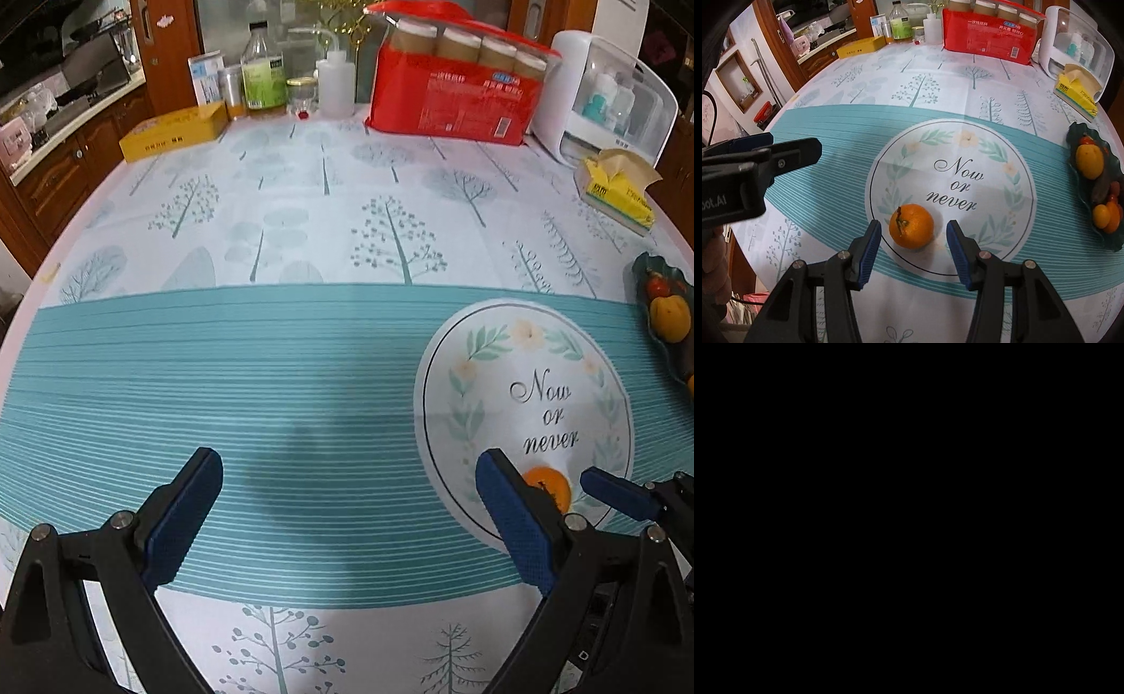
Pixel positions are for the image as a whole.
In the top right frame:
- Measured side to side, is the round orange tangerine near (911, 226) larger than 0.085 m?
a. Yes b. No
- b. No
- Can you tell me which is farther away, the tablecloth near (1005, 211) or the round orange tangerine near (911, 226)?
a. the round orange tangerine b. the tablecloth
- b. the tablecloth
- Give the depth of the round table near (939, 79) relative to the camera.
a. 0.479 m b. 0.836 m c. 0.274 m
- c. 0.274 m
